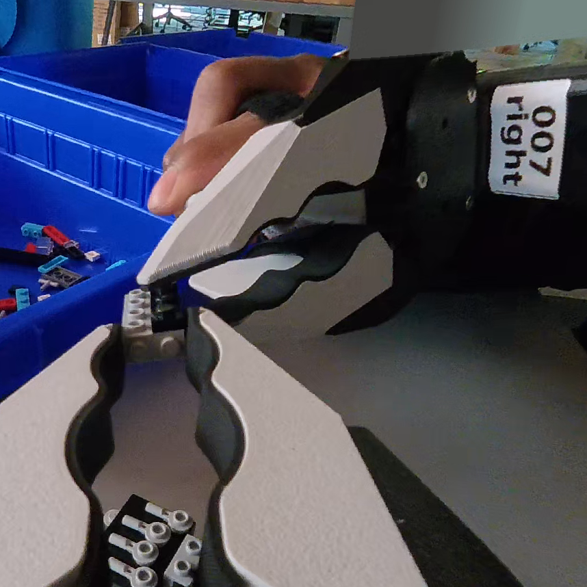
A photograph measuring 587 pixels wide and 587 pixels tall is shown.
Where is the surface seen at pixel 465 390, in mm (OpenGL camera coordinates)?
(93, -60, -348)

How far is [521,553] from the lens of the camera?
0.813 feet

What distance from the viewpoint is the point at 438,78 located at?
221 mm

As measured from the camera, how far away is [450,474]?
28.1 cm

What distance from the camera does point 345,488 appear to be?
84 mm

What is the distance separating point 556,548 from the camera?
0.256 m

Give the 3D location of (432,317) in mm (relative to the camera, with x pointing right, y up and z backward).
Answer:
(89, -22, -421)

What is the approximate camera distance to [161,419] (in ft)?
0.879

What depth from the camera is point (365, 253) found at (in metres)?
0.207

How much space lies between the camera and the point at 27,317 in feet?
0.760

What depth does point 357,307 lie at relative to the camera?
20.9cm
